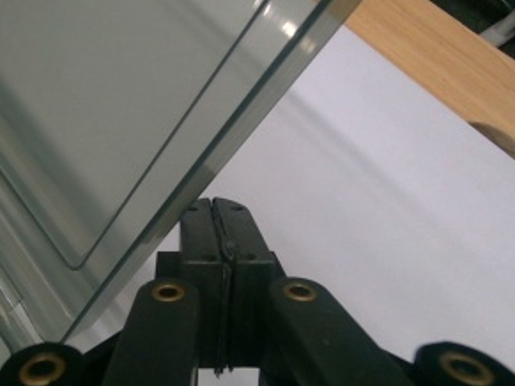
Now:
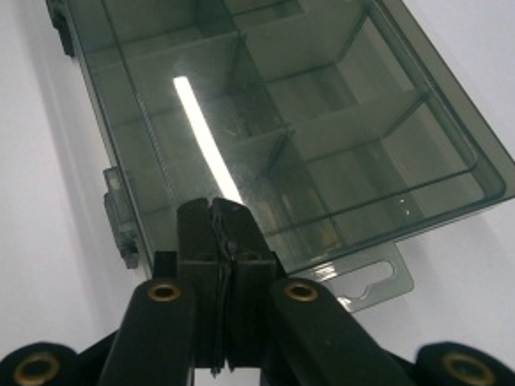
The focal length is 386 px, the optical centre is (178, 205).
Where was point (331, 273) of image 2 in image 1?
out of view
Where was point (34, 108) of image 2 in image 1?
out of view
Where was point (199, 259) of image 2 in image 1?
on the gripper
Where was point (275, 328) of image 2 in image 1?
on the gripper
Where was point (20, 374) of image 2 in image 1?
on the gripper
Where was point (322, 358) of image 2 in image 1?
on the gripper
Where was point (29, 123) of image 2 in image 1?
out of view
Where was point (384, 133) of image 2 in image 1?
out of view
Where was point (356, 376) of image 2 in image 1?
on the gripper
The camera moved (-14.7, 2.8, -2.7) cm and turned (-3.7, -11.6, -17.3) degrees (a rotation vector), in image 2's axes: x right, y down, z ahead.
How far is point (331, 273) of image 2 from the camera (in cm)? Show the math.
In image 1: out of view, so can't triangulate
Depth ≈ 13.2 cm
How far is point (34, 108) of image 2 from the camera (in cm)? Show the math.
In image 1: out of view, so can't triangulate
Depth ≈ 19.3 cm
